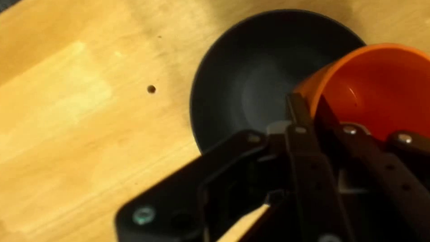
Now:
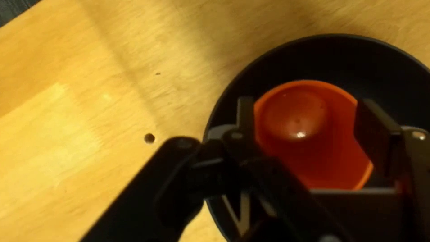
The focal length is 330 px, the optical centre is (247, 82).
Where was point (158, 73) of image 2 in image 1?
[159, 36]
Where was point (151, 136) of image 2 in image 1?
[153, 88]
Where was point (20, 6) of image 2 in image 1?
out of view
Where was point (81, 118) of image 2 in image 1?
[97, 70]
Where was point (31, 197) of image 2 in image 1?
[55, 131]
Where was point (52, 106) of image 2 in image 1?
[74, 59]
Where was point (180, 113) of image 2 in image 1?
[176, 69]
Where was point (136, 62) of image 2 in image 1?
[142, 26]
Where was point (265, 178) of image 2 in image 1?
on the gripper
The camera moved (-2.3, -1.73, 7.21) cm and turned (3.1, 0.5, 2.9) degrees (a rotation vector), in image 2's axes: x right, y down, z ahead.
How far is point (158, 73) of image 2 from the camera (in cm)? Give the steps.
In image 1: (159, 36)
Lens distortion: small
Corrected for the turn = (159, 36) rotated by (-3.1, -0.5, -2.9) degrees = (155, 59)
Parallax in y = 59 - 73 = -14 px
Pixels from centre = 59 - 82 = -23 px
Depth = (focal length · move down - pixels from centre · move ahead) / parallax = (330 · (-1.73) - (-23) · 7.21) / (-14) = (-570.9 - (-165.83)) / (-14) = -405.07 / (-14) = 28.9 cm
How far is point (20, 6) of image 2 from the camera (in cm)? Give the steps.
In image 1: out of view, so can't triangulate
Estimated depth ≈ 115.0 cm
